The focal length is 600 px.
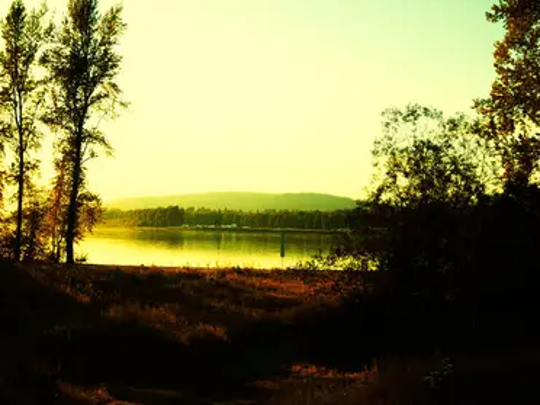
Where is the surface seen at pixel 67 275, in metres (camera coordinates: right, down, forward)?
(-8.61, 3.09, 24.55)

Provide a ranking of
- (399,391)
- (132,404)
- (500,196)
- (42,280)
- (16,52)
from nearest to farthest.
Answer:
(399,391) → (132,404) → (500,196) → (42,280) → (16,52)

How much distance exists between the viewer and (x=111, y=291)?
23.6m

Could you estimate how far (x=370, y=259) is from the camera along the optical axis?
1729 centimetres

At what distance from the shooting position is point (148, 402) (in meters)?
11.5

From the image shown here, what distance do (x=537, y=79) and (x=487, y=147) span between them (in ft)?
39.1

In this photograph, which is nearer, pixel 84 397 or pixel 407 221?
pixel 84 397

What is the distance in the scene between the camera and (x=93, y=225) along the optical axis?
131ft

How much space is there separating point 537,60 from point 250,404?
24.8 meters

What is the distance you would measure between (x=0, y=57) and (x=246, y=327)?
2777cm

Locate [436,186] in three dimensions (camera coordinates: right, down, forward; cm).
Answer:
(464, -43, 1725)

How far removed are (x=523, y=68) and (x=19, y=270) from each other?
80.9ft

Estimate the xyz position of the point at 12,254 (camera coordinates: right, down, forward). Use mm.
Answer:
(-16658, 3374, 37088)

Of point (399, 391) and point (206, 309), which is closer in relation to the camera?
point (399, 391)

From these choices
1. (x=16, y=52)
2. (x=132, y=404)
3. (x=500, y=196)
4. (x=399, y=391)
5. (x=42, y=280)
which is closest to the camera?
(x=399, y=391)

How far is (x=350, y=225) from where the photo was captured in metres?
17.8

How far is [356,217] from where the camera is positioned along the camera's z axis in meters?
17.5

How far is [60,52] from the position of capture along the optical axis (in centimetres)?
3690

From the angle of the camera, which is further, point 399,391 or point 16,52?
point 16,52

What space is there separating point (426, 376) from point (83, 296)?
46.7 feet

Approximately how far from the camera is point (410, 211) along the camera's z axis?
1669cm

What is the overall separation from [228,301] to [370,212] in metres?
8.84

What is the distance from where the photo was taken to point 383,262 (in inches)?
661
